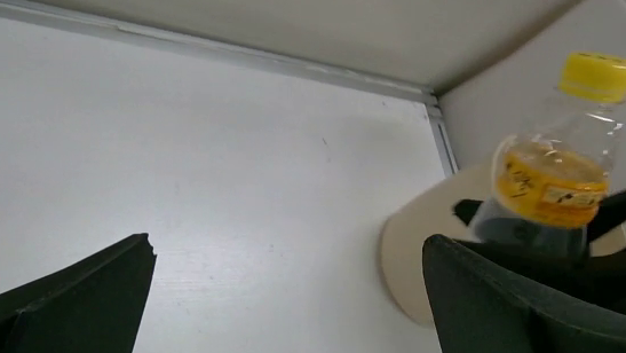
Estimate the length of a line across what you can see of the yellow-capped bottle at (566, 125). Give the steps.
Real size ≈ 10.8 cm
Endpoints: (525, 246), (591, 54)
Apparent size = sqrt((591 - 525)^2 + (246 - 54)^2) = 203 px
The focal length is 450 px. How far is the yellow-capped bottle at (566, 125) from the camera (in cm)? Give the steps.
Distance from the camera = focal length * real size / apparent size = 450 * 10.8 / 203 = 23.9 cm
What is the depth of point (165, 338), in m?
0.488
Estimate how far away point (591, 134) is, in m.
0.228
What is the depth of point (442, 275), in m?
0.130
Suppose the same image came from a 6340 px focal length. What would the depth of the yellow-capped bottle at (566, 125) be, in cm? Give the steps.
Distance from the camera = focal length * real size / apparent size = 6340 * 10.8 / 203 = 337.3 cm
